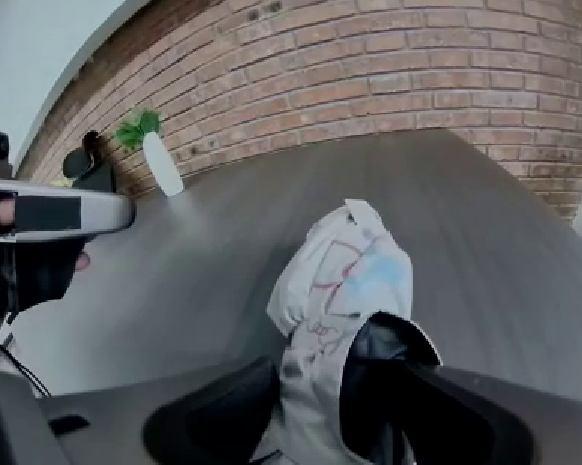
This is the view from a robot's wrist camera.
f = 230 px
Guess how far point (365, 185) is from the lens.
Roughly 0.359 meters.
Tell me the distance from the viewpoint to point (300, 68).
Roughly 0.619 meters.
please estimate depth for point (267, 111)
Roughly 0.727 meters.
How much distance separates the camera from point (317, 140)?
Roughly 0.732 meters.
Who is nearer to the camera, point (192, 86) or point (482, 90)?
Point (482, 90).
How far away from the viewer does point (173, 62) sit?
Roughly 0.703 meters.
